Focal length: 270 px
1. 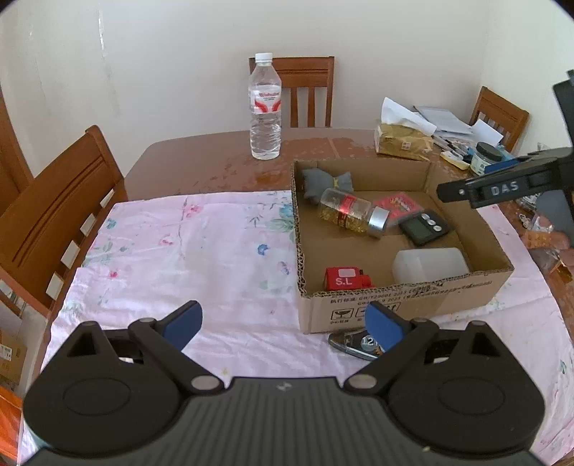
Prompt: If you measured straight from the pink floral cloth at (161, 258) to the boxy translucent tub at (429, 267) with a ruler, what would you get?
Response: 34 cm.

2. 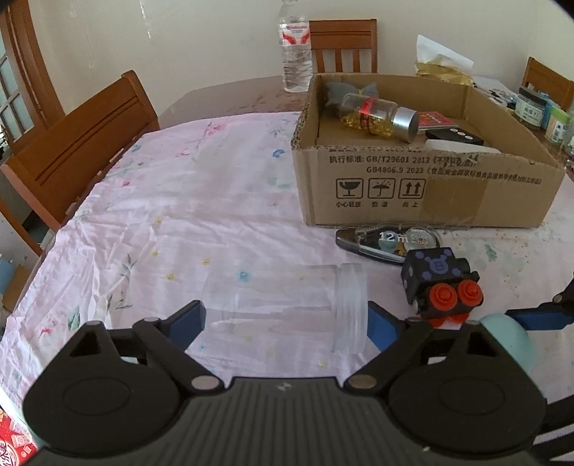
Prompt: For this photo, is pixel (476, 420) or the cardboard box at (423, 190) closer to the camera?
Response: Pixel (476, 420).

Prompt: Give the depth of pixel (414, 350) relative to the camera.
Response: 7 cm.

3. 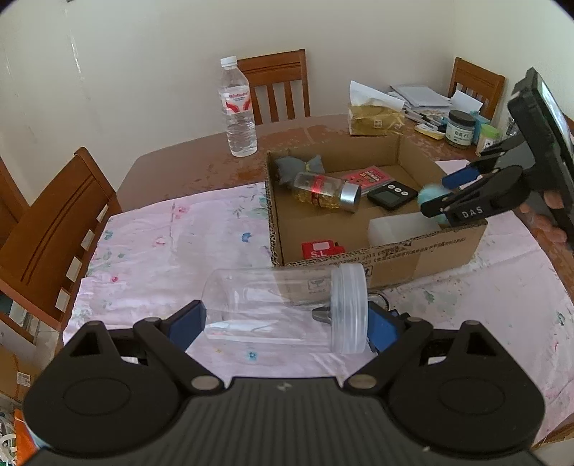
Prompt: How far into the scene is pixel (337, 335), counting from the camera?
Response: 13 cm.

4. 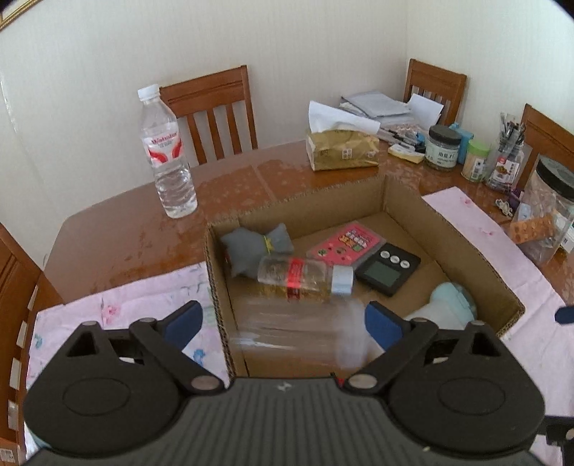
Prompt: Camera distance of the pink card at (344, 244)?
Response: 31 cm.

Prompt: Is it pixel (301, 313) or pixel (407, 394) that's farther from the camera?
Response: Pixel (301, 313).

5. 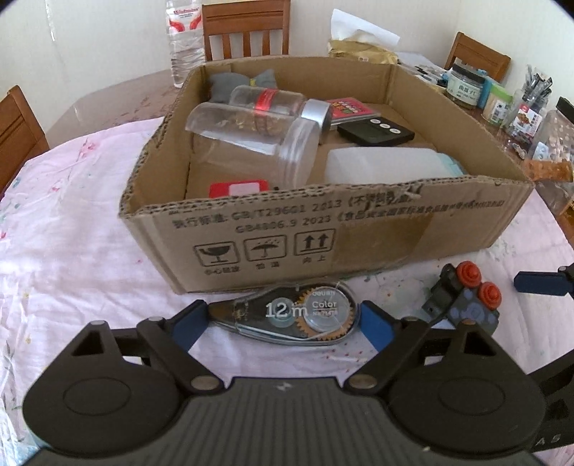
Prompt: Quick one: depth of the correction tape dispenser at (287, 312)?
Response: 14 cm.

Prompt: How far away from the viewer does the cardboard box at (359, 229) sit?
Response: 13 cm.

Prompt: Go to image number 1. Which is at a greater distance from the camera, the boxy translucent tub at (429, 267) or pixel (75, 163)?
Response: Pixel (75, 163).

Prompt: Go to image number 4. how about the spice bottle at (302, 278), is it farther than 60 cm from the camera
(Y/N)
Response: N.

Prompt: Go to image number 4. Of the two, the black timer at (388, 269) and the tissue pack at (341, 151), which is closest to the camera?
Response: The black timer.

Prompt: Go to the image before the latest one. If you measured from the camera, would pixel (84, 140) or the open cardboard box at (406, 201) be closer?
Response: The open cardboard box at (406, 201).

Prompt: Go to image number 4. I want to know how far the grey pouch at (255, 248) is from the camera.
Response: 28 cm.

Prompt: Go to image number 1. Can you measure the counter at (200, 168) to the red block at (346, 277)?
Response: 39 cm.

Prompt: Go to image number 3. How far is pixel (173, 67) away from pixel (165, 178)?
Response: 87 cm.

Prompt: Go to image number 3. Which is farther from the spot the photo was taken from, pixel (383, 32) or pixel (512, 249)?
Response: Pixel (383, 32).

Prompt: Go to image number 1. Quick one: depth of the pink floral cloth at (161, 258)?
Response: 34 cm.

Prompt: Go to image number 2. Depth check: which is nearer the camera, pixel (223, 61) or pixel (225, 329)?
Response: Pixel (225, 329).

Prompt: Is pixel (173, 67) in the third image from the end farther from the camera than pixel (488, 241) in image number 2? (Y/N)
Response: Y.

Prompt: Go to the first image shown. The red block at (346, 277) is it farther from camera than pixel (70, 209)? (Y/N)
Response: N.

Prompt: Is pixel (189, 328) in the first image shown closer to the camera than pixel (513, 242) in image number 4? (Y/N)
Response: Y.

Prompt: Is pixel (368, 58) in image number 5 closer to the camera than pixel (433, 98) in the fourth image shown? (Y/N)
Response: Y.

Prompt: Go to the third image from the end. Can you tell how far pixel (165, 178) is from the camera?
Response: 55 cm.

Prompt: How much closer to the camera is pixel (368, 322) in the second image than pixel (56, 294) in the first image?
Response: 18 cm.

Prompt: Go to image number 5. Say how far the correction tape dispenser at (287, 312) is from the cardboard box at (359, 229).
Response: 6 cm.

